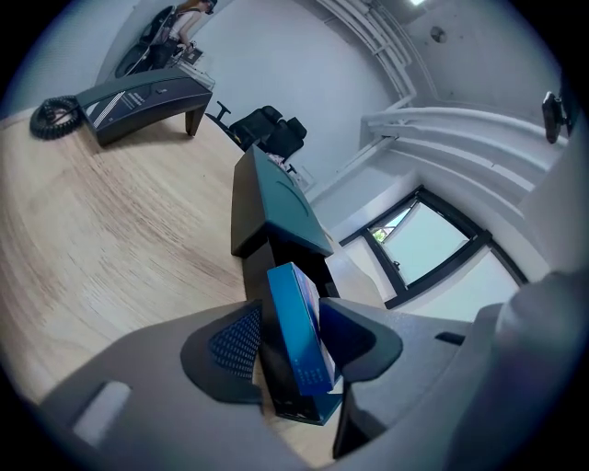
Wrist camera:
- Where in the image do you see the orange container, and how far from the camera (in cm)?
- Not in view.
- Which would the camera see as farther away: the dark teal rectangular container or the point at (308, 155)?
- The point at (308, 155).
